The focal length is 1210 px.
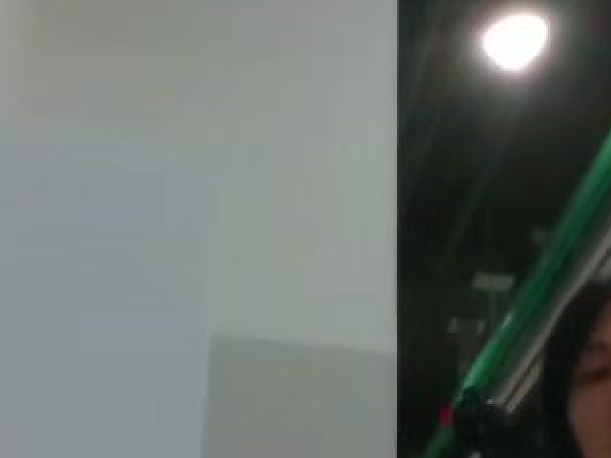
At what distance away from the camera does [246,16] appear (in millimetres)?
2675

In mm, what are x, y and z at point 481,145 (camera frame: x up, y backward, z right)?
(319, -4802, 674)

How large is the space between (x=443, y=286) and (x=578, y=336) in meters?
4.362

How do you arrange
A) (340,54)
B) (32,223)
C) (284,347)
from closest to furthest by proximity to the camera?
(32,223) → (284,347) → (340,54)

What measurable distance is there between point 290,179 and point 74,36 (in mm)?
549

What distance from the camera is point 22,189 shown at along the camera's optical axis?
101.1 cm

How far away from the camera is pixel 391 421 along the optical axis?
218.7 centimetres

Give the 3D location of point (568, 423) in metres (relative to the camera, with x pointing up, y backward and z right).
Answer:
(-0.189, -1.190, 0.252)

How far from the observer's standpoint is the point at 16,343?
3.026 ft

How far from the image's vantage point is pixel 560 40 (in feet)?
14.236

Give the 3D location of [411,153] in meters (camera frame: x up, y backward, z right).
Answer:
(0.299, -4.920, 0.420)

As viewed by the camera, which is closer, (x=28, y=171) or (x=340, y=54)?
(x=28, y=171)

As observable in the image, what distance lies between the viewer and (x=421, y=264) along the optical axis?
5446 millimetres

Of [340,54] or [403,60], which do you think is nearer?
[340,54]

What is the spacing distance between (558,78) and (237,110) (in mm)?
2222

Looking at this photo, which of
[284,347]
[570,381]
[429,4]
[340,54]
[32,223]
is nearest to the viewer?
[32,223]

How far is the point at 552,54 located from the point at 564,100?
22.2cm

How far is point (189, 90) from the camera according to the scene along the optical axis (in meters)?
2.518

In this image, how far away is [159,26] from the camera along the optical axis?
8.525ft

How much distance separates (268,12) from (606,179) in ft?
5.782

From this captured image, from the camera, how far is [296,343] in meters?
2.234

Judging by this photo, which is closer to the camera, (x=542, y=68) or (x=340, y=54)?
(x=340, y=54)

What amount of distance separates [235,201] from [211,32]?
0.440 metres
